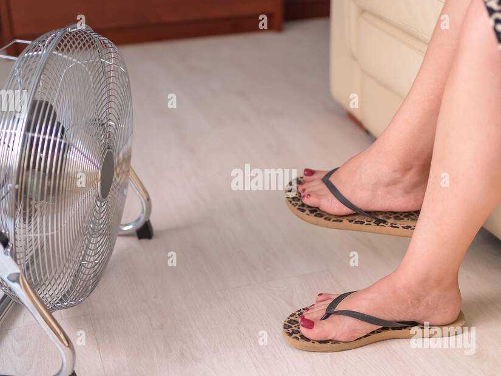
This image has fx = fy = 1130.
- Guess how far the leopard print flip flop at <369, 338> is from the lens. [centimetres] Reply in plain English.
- The leopard print flip flop at <369, 338> appears at a camera distance of 163 centimetres.
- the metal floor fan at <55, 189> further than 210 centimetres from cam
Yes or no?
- No.
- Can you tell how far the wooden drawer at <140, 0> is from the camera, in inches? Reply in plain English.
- The distance from the camera to the wooden drawer at <140, 0> is 117 inches.
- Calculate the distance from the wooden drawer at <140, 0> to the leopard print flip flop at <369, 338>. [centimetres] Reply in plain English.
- The 3D distance between the wooden drawer at <140, 0> and the leopard print flip flop at <369, 338> comes to 161 centimetres.
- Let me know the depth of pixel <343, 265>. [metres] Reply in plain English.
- The z-distance from the camera to pixel <343, 265> is 1.84 metres.
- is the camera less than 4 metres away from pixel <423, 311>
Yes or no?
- Yes.
